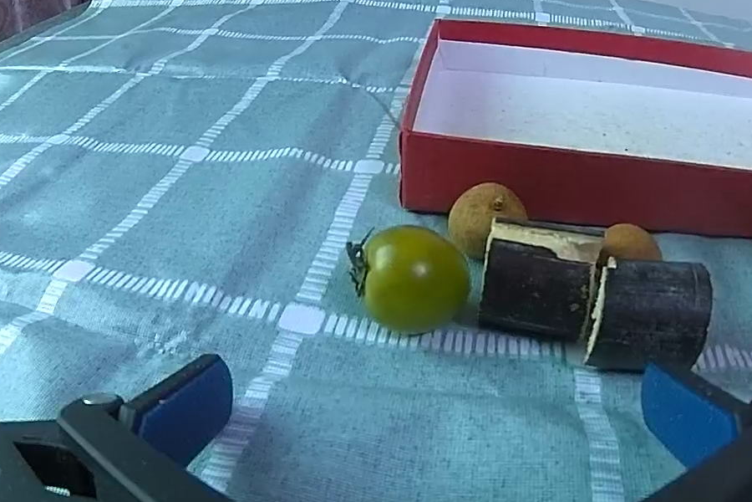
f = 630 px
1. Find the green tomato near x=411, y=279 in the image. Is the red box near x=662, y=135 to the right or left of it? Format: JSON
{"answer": "right"}
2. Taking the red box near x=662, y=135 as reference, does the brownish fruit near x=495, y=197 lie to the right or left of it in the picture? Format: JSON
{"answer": "left"}
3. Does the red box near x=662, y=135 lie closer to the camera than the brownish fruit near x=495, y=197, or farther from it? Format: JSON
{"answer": "farther"}
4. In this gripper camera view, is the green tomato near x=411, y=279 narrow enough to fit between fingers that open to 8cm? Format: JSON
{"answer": true}
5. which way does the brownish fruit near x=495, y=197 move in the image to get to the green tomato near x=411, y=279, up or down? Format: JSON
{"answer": "down"}
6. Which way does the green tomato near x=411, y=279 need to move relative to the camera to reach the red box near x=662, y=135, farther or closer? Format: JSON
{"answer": "farther"}
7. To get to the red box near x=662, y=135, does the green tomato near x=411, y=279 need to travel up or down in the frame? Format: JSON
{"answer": "up"}
